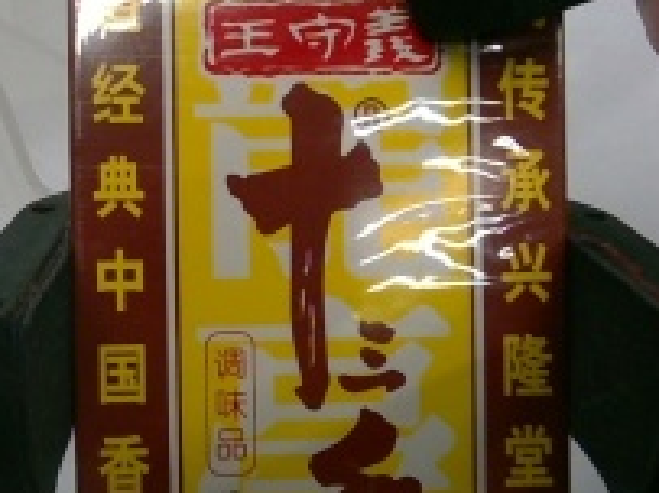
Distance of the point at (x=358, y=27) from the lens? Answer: 8.2 centimeters
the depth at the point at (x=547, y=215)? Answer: 8.6 centimeters
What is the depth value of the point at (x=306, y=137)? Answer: 8.3 centimeters
